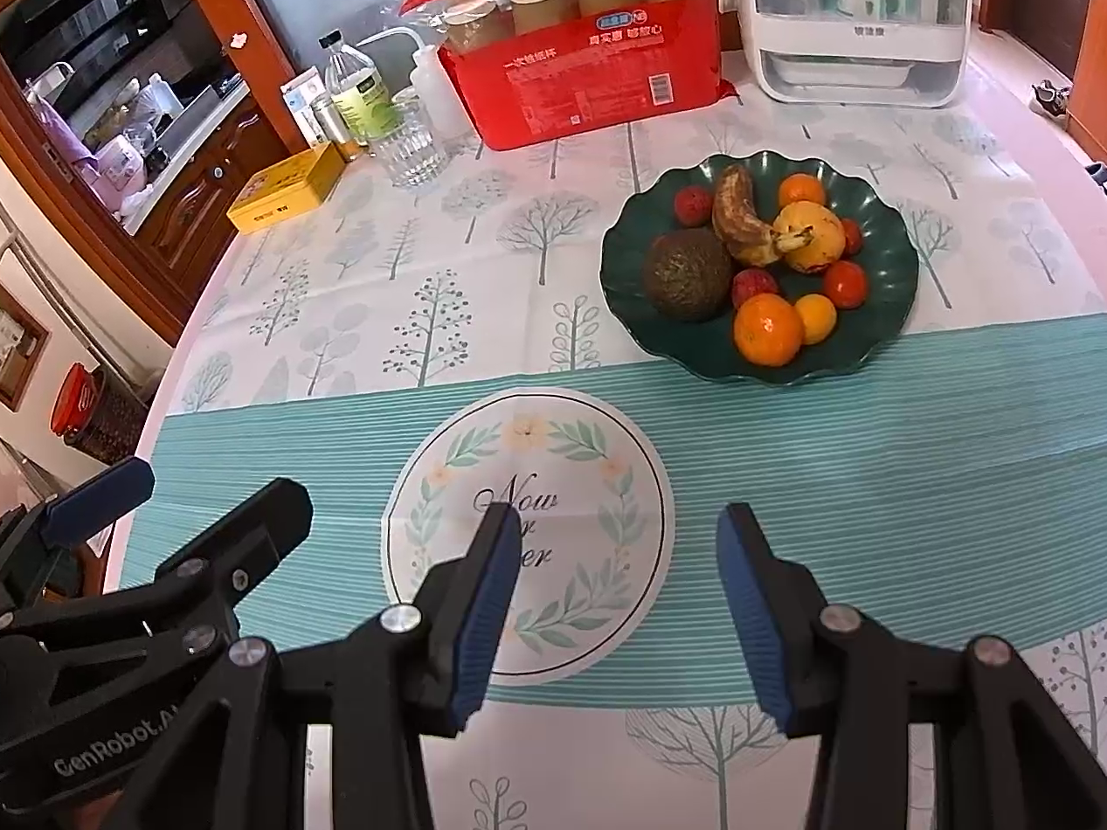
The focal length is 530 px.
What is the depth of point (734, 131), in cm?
51.3
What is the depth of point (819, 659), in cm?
7.1
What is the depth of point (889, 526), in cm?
28.1
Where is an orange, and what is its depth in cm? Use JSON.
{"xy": [769, 333], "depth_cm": 32.2}
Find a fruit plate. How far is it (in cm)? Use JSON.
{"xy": [701, 349], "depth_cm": 35.4}
